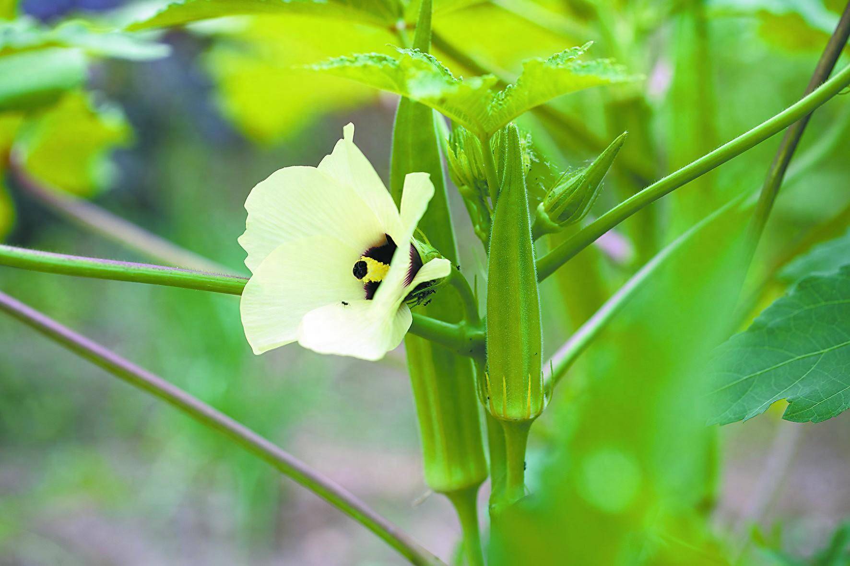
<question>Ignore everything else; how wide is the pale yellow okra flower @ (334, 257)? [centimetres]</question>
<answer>Something like 6.7 centimetres.</answer>
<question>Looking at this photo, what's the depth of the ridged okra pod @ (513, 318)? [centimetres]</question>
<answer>The ridged okra pod @ (513, 318) sits about 29.5 centimetres away.</answer>
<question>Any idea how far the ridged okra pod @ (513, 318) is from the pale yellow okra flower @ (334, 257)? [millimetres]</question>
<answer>Best guess: 63 millimetres.</answer>
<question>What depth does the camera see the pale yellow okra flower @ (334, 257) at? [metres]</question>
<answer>Roughly 0.303 metres.</answer>
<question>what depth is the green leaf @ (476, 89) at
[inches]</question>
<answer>The depth is 10.7 inches.</answer>
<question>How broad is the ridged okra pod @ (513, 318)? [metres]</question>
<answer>Approximately 0.017 metres.</answer>
